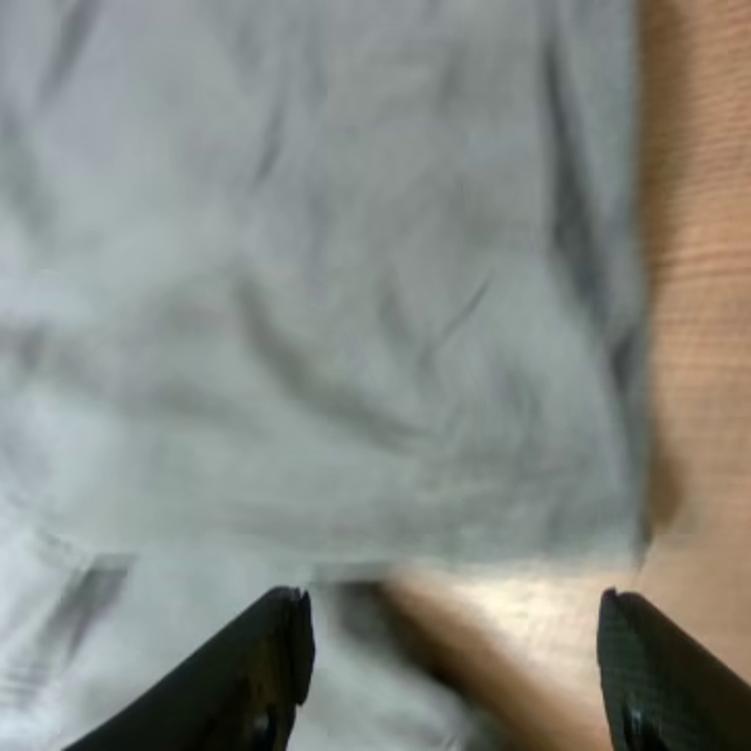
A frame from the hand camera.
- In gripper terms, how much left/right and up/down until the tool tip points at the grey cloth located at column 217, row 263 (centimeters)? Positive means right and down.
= [-8.3, -0.8]
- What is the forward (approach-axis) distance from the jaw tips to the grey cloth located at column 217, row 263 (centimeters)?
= 15.7
